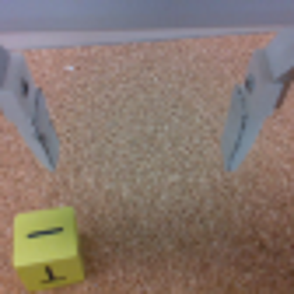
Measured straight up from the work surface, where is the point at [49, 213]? 3.6 centimetres
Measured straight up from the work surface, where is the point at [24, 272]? 2.6 centimetres
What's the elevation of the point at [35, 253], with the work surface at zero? 3.5 centimetres
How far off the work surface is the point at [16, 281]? 0.0 centimetres
